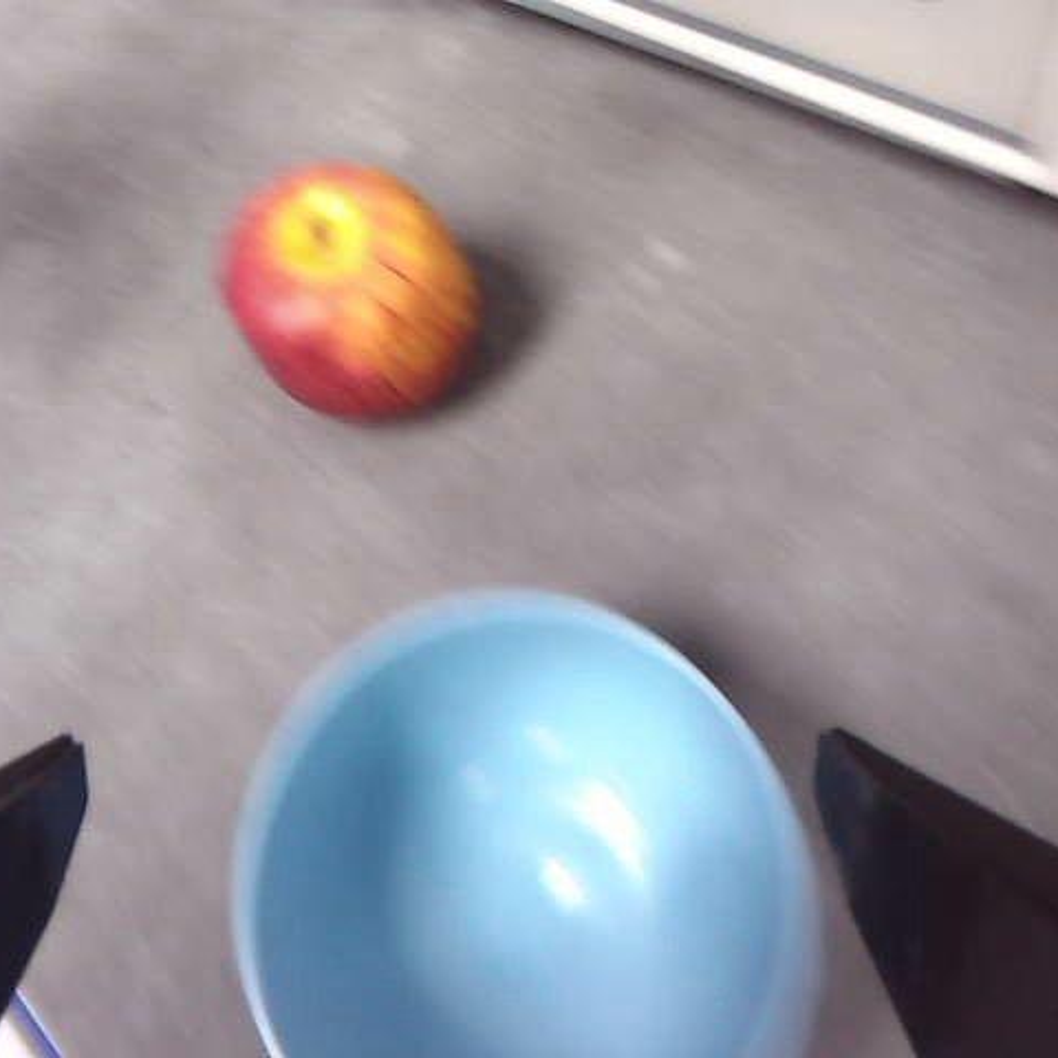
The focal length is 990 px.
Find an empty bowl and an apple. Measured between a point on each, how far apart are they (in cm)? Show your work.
Empty bowl: pixel (525, 840), depth ≈ 26.1 cm
Apple: pixel (351, 289), depth ≈ 28.6 cm
Difference in the image plane ≈ 15.8 cm
Depth difference = 28.6 - 26.1 = 2.5 cm
Distance = √(difference in the image plane² + depth difference²) = √(15.8² + 2.5²) = 16.0 cm
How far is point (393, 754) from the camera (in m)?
0.26
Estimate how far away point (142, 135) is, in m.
0.43
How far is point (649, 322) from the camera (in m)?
0.32
